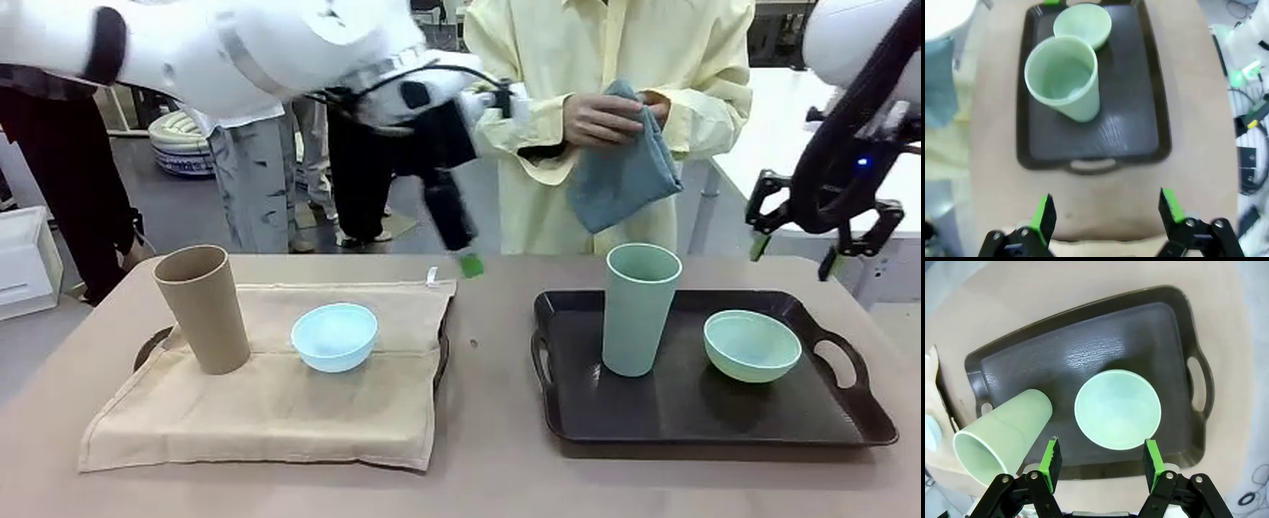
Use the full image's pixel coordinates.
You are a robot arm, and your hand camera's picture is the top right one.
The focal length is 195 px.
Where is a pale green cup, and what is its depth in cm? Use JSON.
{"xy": [1063, 77], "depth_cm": 32.3}
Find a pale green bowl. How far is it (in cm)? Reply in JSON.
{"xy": [1082, 24], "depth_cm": 37.0}
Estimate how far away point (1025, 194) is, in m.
0.363
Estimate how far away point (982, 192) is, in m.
0.372
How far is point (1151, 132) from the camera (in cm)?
35.4
